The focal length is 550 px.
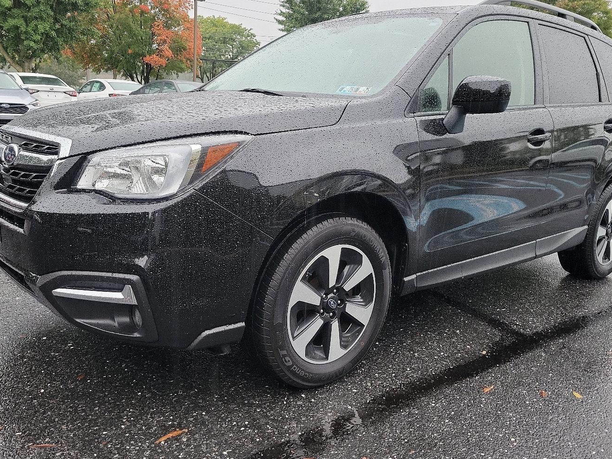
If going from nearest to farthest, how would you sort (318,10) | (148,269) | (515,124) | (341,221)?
1. (148,269)
2. (341,221)
3. (515,124)
4. (318,10)

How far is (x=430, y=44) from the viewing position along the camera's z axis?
9.18 feet

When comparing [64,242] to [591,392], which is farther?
[591,392]

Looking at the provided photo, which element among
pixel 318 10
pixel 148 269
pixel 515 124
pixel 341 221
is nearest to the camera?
pixel 148 269

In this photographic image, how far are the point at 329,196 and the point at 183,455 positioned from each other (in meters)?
1.15

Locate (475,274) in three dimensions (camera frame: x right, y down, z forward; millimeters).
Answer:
(958, 253, 3141)

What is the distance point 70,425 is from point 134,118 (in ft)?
4.12

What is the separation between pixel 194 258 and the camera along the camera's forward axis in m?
2.04

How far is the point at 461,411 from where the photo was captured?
245 cm

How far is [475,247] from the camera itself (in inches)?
120

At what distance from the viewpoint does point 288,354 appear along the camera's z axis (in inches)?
93.4

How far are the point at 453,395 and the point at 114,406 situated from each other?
1.51 m

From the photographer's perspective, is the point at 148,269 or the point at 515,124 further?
the point at 515,124

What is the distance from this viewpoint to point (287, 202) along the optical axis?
2.21 m

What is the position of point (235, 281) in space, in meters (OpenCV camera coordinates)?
(-0.27, 0.20, 2.15)

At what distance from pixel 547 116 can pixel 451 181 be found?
3.34 feet

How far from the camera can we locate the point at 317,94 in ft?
9.11

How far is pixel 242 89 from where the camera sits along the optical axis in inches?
125

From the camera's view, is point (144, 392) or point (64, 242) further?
point (144, 392)

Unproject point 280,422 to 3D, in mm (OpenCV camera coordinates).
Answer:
(-106, 799, 2307)

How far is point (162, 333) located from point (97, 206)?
1.72 ft

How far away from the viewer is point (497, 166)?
3.01 meters

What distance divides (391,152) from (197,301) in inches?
43.3
